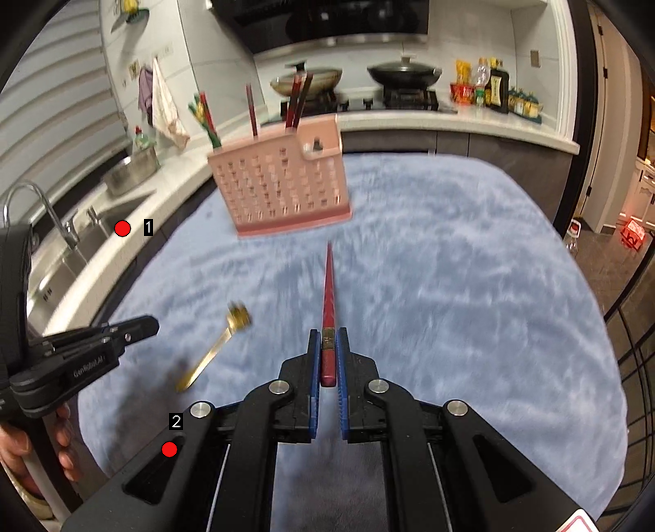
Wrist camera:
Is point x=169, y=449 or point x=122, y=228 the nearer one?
Point x=169, y=449.
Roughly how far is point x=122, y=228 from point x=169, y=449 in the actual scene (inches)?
24.1 inches.
